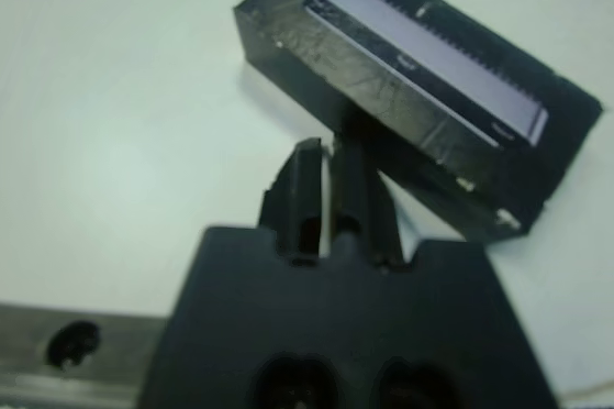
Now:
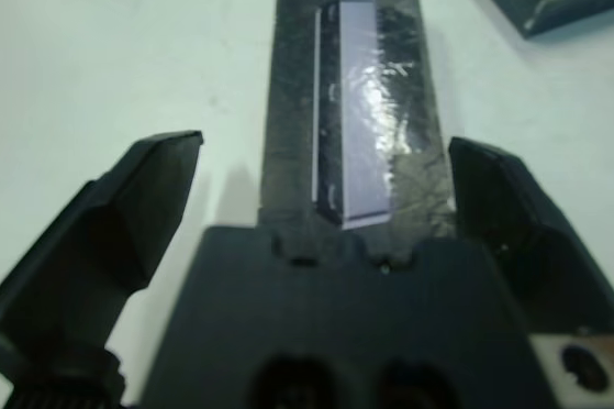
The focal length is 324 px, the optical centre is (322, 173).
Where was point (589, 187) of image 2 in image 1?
out of view
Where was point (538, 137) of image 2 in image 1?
out of view
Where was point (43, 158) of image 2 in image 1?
[208, 83]
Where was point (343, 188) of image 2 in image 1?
moved
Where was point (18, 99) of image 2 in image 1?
[136, 22]
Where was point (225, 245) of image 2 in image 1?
on the gripper
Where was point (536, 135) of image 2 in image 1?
out of view
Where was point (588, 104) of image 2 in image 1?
out of view
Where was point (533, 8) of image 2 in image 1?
out of view
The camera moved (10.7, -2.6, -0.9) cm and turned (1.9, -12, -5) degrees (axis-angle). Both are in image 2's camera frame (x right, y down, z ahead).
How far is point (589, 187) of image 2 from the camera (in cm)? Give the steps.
In image 1: out of view, so can't triangulate
Depth by eye ≈ 10.8 cm
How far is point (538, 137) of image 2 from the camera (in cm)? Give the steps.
In image 1: out of view, so can't triangulate
Depth by eye ≈ 11.7 cm
